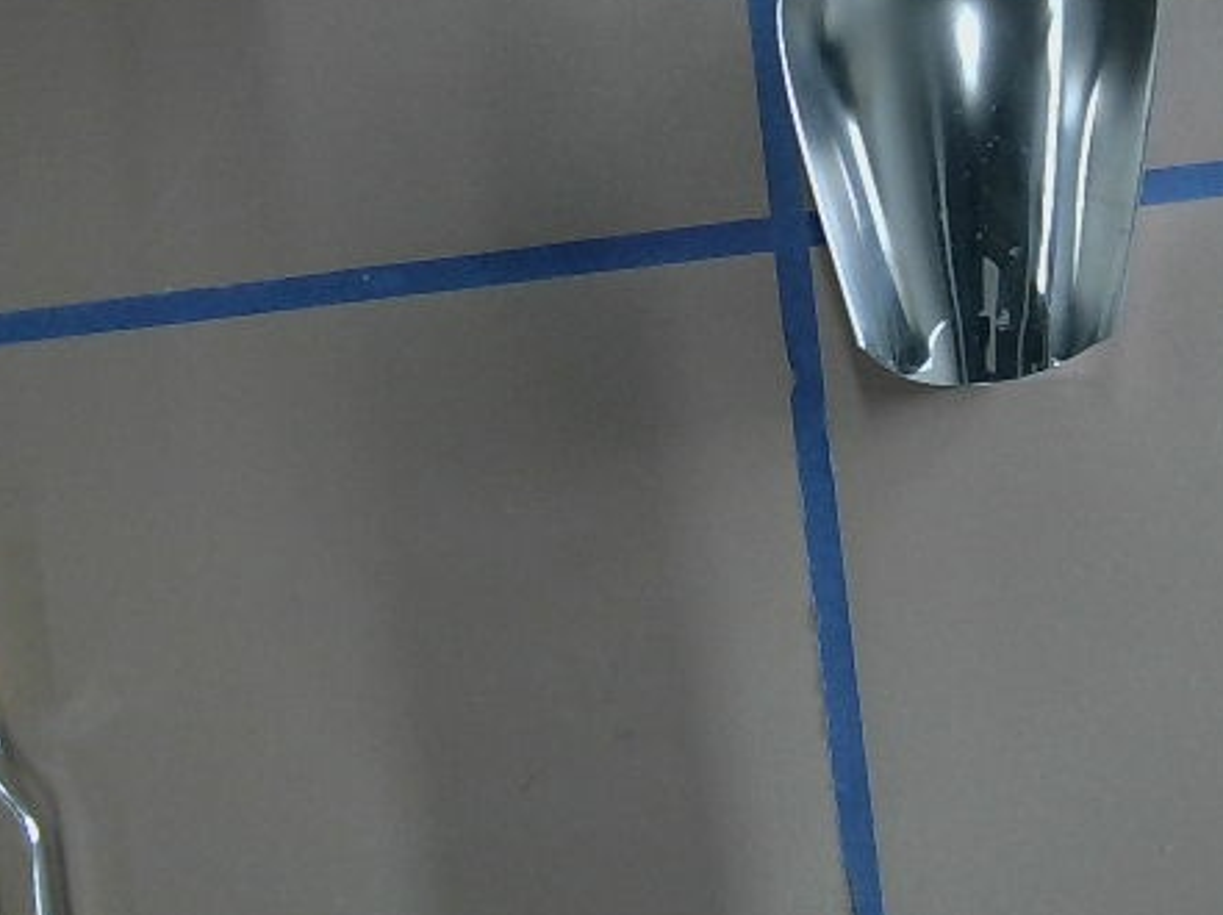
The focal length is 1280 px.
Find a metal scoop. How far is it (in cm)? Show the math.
Location: (980, 84)
Opposite edges: (777, 29), (1155, 29)
Span in pixels = 1155 - 777 = 378 px
Physical span ≈ 9.5 cm
Depth = focal length * physical span / span in pixels = 1280 * 9.5 / 378 = 32.2 cm
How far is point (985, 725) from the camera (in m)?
0.359
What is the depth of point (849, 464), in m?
0.366
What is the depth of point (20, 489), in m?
0.392
